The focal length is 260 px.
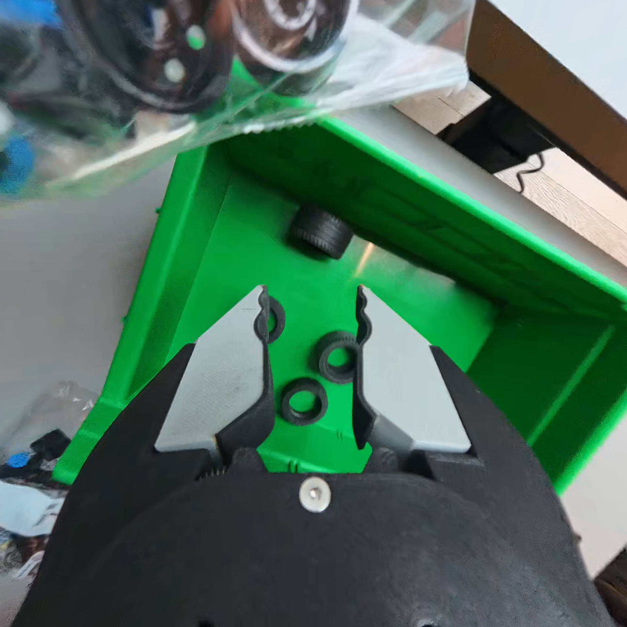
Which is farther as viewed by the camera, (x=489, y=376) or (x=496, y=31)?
(x=489, y=376)

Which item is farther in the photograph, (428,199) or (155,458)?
(428,199)

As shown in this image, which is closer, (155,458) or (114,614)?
(114,614)

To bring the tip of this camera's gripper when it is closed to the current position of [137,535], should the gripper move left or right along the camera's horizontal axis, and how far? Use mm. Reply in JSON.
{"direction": "left", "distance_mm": 29}

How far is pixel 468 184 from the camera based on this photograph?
8.55 inches

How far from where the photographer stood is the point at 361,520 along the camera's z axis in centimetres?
4.6

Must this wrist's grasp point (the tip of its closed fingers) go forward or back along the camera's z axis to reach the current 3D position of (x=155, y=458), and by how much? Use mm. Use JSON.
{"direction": "back", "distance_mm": 94}

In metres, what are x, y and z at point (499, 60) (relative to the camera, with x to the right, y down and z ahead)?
(0.100, -0.136, 0.142)

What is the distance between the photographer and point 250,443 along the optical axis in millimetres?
72

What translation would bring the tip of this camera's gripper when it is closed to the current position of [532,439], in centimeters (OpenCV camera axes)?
(15.4, 10.2, 3.1)

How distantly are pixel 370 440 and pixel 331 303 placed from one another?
0.155 m

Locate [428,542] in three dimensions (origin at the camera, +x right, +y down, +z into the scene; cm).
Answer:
(1.9, 3.8, 4.4)

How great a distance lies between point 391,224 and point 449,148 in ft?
0.300

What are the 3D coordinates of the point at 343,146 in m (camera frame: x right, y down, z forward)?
(0.014, -0.075, 0.118)

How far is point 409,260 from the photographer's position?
0.732ft

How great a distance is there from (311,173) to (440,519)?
0.548 feet

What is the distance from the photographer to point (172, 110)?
62 mm

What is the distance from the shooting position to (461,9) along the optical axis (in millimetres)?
65

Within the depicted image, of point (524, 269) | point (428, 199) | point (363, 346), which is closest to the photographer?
point (363, 346)

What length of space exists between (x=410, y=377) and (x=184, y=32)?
0.098 m

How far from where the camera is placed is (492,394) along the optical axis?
8.70 inches

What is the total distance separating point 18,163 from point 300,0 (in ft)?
0.234

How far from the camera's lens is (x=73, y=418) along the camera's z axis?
0.231 metres

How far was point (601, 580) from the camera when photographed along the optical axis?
135.9 centimetres

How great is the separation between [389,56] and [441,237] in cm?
12.0

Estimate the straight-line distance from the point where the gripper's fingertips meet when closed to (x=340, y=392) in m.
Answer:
0.134

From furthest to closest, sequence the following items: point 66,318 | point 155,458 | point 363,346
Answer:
1. point 66,318
2. point 363,346
3. point 155,458
